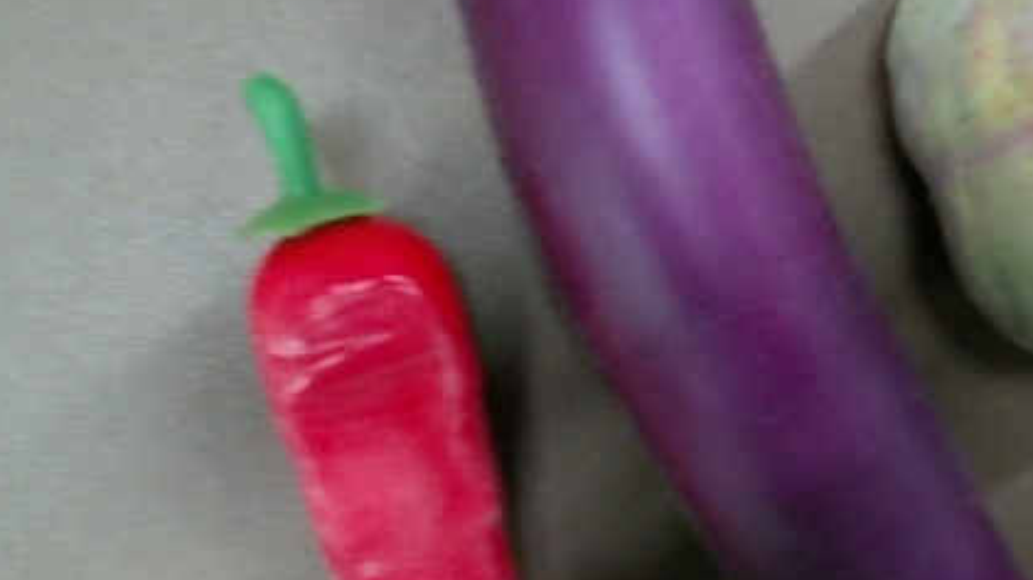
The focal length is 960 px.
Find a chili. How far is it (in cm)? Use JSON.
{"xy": [404, 551], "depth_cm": 13.4}
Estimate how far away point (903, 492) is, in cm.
13.3
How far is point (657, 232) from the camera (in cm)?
12.2
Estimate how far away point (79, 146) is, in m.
0.143
